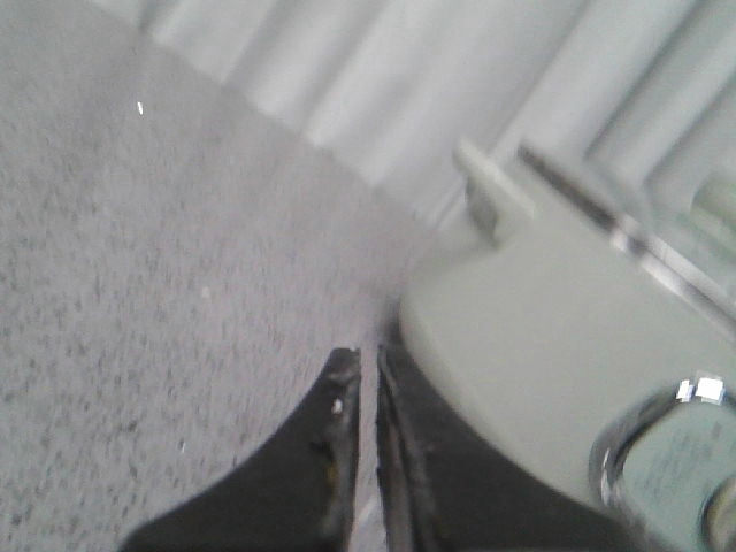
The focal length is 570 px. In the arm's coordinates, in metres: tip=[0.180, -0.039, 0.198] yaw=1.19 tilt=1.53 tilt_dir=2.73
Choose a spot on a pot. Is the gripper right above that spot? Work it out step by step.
Pot: pixel (553, 345)
Where the gripper would land: below the picture
Error right in the picture ≈ 0.110 m
Error up in the picture ≈ 0.127 m
Picture right, in the arm's axes = (cos(yaw), sin(yaw)) = (cos(1.19), sin(1.19)) = (0.372, 0.928)
Picture up, in the arm's axes = (-sin(yaw), cos(yaw)) = (-0.928, 0.372)
Move = error right × picture right + error up × picture up = 0.110 × (0.372, 0.928) + 0.127 × (-0.928, 0.372) = (-0.077, 0.149) m
Target = tip + move = (0.180, -0.039) + (-0.077, 0.149) = (0.103, 0.110) m
Length of the move = √((-0.077)² + 0.149²) = 0.168 m
Lined up (within 0.02 m)? 0.168 ≥ 0.02, so no
